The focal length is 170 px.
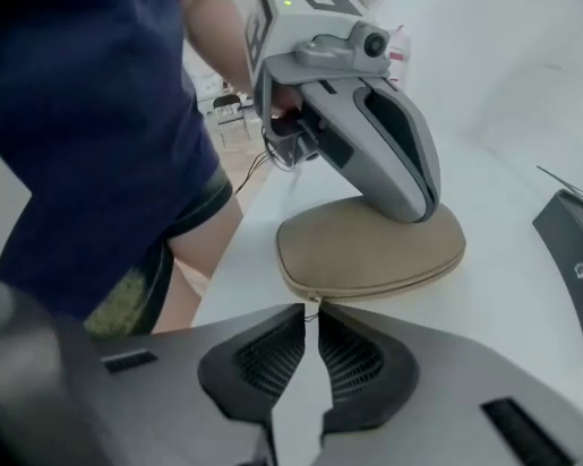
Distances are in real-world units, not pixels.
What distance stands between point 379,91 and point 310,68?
0.163ft

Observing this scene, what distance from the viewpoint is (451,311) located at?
0.350 ft

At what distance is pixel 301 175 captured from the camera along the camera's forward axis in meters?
0.271

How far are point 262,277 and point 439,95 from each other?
1.111 metres

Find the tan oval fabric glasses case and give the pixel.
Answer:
(370, 257)

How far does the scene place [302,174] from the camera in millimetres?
272

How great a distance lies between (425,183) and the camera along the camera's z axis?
0.075m

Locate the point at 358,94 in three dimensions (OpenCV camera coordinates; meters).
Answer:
(0.039, -0.084, 0.080)

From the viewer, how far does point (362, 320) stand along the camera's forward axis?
79mm

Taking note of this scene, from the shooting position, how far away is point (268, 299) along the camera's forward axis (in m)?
0.152

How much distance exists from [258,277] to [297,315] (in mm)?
75

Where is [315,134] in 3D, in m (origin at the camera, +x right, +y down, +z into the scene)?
(0.014, -0.061, 0.095)

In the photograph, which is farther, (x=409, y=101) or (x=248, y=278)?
(x=248, y=278)

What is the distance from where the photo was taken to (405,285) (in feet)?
0.279

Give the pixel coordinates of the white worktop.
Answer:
(511, 319)

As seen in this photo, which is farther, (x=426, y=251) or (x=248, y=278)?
(x=248, y=278)

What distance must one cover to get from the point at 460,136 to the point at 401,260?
0.800 m

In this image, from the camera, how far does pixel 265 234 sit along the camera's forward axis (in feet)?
0.656

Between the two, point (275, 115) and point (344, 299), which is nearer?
point (344, 299)
